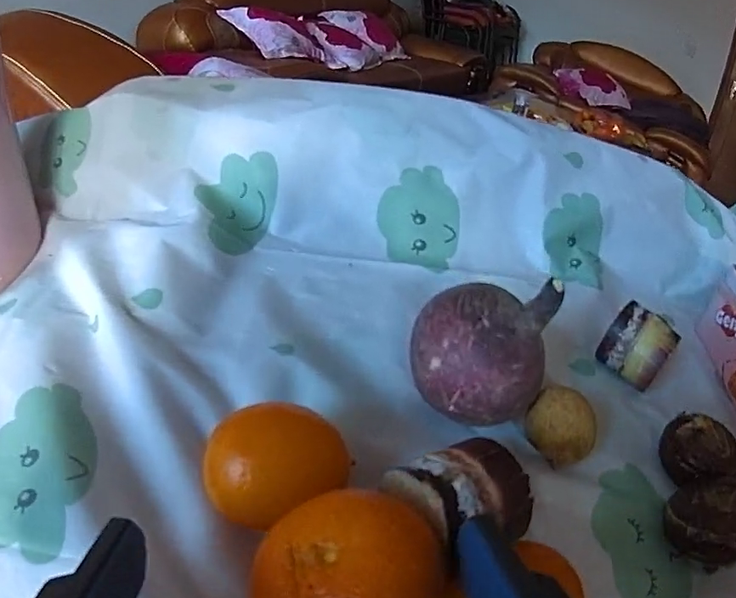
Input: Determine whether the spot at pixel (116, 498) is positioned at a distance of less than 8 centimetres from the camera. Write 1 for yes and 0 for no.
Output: 0
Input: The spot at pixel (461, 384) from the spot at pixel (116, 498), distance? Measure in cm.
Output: 11.1 centimetres
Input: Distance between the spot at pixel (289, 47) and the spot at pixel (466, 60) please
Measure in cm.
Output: 158.4 centimetres
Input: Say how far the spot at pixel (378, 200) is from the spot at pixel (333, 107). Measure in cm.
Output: 6.2 centimetres
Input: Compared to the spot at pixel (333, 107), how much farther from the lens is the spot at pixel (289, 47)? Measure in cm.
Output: 181.3 centimetres
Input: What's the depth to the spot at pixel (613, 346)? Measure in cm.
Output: 21.4 centimetres
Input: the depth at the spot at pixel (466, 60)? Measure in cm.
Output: 322.0 centimetres
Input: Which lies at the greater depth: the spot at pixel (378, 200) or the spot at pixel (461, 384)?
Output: the spot at pixel (378, 200)
